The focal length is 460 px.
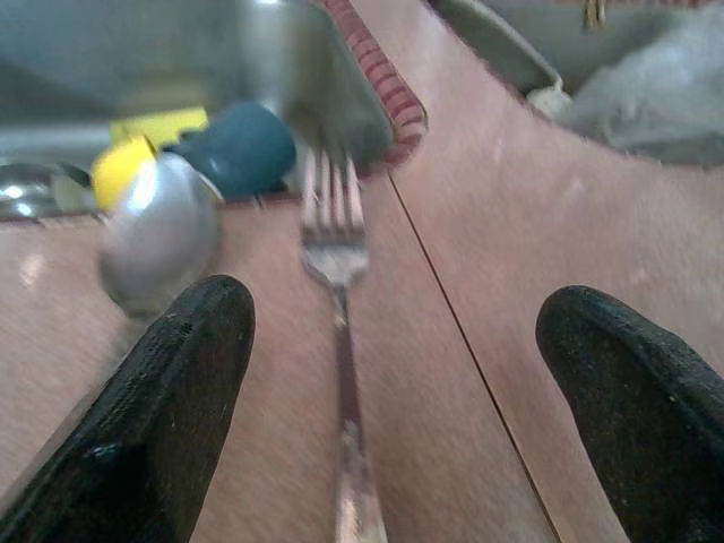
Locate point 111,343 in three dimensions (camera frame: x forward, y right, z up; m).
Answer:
(0.131, -0.074, -0.022)

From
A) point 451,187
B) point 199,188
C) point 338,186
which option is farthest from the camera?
point 451,187

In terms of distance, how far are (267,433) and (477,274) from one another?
0.09 metres

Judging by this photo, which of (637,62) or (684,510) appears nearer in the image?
(684,510)

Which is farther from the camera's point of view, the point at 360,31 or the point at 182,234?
the point at 360,31

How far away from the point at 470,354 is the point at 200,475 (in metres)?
0.09

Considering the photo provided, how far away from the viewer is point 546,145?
23.3cm

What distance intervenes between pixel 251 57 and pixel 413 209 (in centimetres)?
33.1

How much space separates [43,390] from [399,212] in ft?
0.43

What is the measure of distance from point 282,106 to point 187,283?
363 mm

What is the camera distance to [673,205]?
206 millimetres

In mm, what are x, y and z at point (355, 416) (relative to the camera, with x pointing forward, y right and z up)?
(120, -3, -39)

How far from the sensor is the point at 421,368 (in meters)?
0.14

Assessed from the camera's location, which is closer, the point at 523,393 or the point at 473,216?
the point at 523,393

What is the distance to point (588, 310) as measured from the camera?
0.09 meters

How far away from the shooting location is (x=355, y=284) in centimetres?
15.5

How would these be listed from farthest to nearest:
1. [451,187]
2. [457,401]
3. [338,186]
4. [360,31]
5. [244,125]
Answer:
[244,125]
[360,31]
[451,187]
[338,186]
[457,401]

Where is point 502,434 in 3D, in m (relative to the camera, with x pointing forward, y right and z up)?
(0.122, 0.036, -0.045)

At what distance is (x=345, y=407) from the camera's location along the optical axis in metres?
0.12

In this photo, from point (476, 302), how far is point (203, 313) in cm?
9.9

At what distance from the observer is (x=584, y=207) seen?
197 millimetres

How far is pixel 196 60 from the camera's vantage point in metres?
0.43

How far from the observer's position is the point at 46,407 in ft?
0.38
